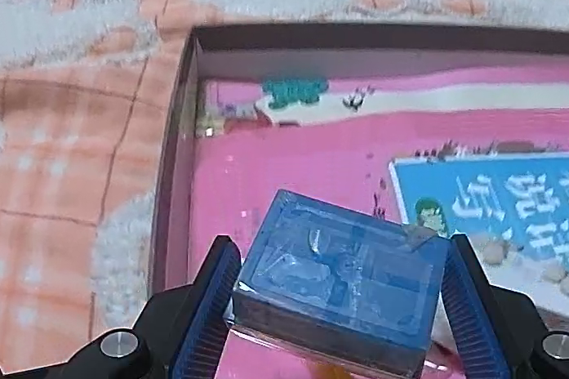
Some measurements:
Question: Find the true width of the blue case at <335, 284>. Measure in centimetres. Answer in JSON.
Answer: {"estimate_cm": 4.0}

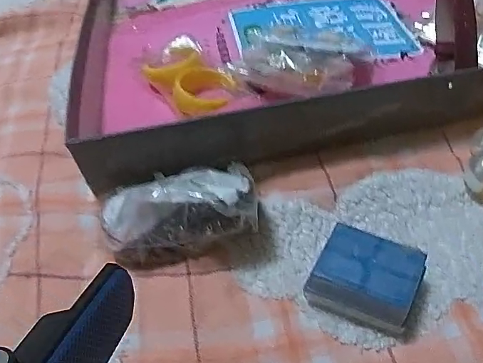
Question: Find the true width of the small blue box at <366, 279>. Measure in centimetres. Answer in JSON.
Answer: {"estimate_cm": 4.1}

